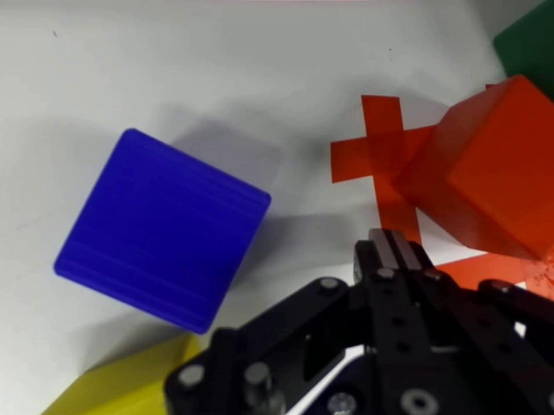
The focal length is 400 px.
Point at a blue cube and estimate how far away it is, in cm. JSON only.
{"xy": [162, 231], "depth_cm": 12.1}
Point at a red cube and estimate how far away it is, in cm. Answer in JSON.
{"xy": [523, 167], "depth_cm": 13.7}
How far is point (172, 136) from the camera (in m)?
0.170
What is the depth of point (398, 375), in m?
0.073
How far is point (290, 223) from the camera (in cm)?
17.7
